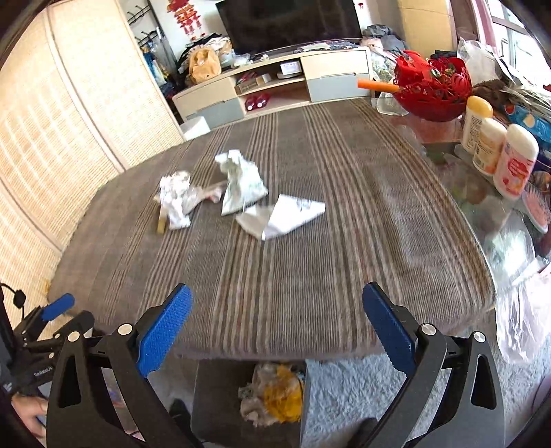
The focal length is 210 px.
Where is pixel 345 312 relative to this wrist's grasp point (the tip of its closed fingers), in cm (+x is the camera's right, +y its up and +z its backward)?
(6.0, -3.7, -3.6)

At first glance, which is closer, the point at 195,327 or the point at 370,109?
the point at 195,327

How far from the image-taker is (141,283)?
253 millimetres

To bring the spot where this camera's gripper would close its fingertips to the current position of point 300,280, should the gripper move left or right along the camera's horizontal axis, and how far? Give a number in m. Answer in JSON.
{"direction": "right", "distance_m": 0.023}

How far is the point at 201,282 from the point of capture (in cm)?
22.7

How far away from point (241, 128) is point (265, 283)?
42.5cm

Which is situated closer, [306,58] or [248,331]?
[248,331]

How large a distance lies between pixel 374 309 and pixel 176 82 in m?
2.137

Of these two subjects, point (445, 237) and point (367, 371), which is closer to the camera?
point (445, 237)

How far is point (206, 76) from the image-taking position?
1.186 metres

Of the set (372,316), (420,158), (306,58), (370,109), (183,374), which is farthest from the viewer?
(306,58)

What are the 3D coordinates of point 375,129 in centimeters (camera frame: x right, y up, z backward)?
(18.6, 18.0, -33.1)

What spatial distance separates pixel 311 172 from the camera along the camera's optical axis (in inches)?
11.65

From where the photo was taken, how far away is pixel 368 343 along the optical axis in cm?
14.4

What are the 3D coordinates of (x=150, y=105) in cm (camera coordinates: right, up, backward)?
(-67.1, 64.9, -85.8)

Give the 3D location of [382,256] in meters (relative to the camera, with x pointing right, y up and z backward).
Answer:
(0.104, -0.029, -0.187)

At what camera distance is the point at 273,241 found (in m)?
0.237

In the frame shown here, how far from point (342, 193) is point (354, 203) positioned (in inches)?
0.90

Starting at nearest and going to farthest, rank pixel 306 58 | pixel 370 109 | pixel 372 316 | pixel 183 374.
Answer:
1. pixel 372 316
2. pixel 370 109
3. pixel 183 374
4. pixel 306 58

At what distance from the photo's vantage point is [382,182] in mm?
245

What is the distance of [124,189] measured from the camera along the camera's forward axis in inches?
19.97

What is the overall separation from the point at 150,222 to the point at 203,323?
236 millimetres

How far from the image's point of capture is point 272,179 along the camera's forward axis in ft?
1.020

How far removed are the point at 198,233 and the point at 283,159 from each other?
181mm

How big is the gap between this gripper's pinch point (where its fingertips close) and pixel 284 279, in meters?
0.075

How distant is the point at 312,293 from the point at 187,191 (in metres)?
0.254

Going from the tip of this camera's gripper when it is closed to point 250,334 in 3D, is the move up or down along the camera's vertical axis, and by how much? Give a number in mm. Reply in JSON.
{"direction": "down", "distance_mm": 62}
